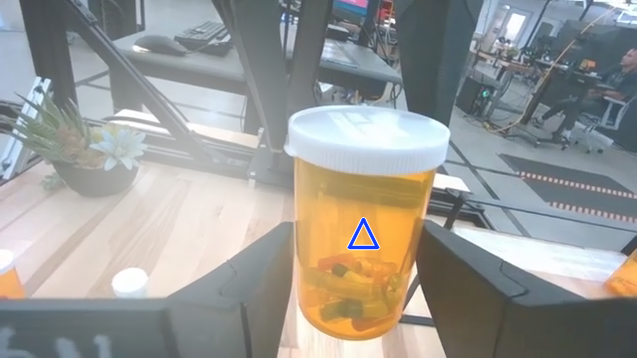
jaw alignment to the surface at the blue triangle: Right: 0 mm and up: 13 mm.
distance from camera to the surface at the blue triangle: 85 mm.
